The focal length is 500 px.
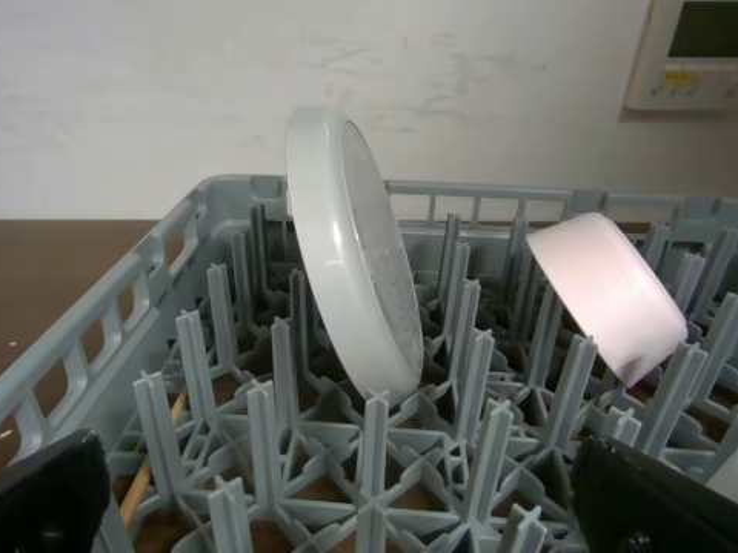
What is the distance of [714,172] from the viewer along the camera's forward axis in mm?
631

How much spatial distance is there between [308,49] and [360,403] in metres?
0.39

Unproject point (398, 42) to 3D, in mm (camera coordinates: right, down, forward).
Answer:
(31, -253, 539)

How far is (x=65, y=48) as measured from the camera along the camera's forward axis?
51.4 centimetres

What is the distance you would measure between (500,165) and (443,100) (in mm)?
106

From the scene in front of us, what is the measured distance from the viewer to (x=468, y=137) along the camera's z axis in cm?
59.3

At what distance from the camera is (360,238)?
9.15 inches

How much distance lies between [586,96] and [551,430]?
0.43 m

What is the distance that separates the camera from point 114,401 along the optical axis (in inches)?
11.01

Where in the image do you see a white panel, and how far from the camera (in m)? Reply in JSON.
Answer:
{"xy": [731, 54], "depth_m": 0.559}

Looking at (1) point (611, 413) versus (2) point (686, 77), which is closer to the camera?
(1) point (611, 413)

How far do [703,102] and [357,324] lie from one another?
1.866 ft

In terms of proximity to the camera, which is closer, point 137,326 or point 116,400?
point 116,400

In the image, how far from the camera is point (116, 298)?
0.29 m

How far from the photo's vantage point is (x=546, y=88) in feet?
1.87

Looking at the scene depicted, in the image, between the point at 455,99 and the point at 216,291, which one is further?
the point at 455,99

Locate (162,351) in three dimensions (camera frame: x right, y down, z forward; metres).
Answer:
(-0.145, 0.052, 0.340)

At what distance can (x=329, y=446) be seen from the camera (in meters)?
0.31
